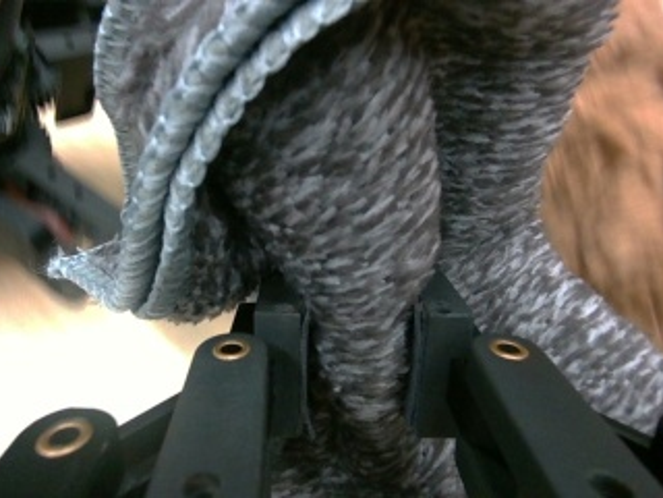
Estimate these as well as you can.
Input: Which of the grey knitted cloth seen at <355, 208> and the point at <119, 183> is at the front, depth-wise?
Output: The grey knitted cloth seen at <355, 208>
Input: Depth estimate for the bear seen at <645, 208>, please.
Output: 221 millimeters
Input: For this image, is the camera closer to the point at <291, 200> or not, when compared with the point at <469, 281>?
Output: Yep
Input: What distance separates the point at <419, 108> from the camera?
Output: 70 millimeters
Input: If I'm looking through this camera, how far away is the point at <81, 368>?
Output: 186 millimeters
